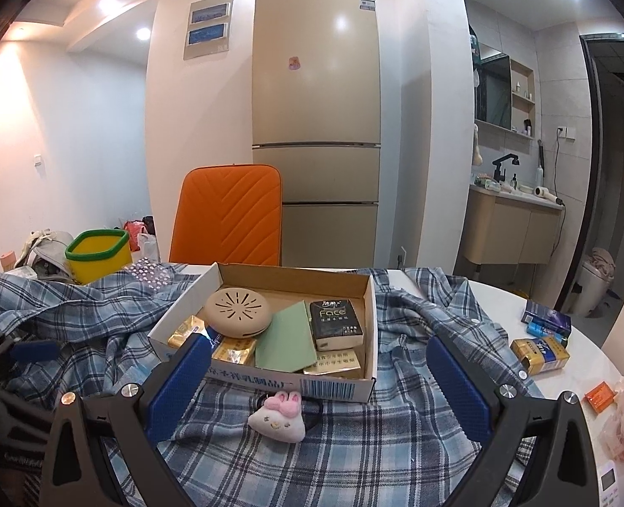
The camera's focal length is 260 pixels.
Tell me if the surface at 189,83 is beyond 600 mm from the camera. yep
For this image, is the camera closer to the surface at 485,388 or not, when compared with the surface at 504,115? yep
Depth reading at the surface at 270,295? around 378 mm
